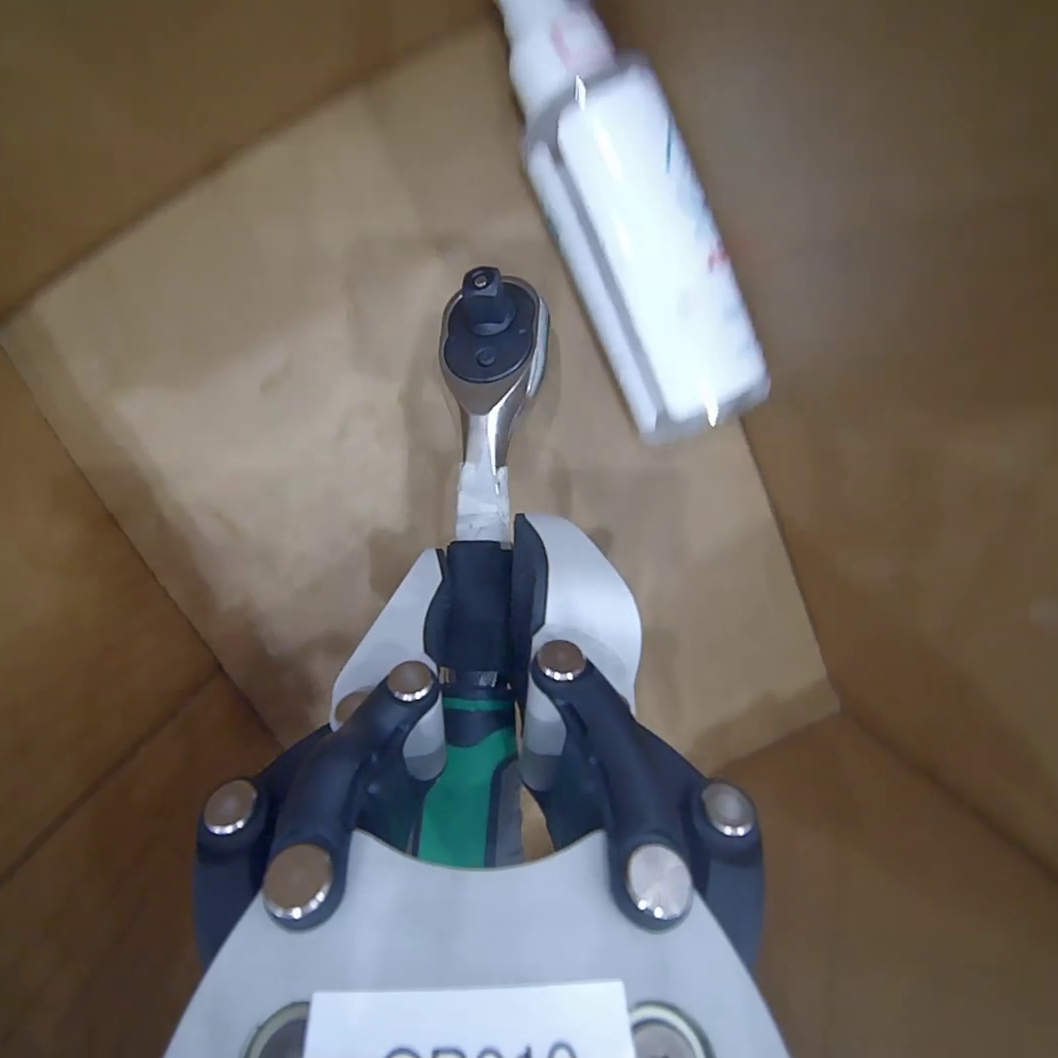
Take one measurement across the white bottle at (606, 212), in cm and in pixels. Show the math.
Real size ≈ 4.4 cm
Edge pixels: (552, 234), (699, 177)
Size in the image = √((699 - 552)² + (234 - 177)²) = 158 px
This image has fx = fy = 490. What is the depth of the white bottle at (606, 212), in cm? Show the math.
Depth = focal length · real size / size in the image = 490 · 4.4 / 158 = 13.6 cm
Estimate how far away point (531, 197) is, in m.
0.16
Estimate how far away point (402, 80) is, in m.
0.14
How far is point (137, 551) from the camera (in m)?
0.17
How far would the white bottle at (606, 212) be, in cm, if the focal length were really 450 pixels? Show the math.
Depth = focal length · real size / size in the image = 450 · 4.4 / 158 = 12.5 cm
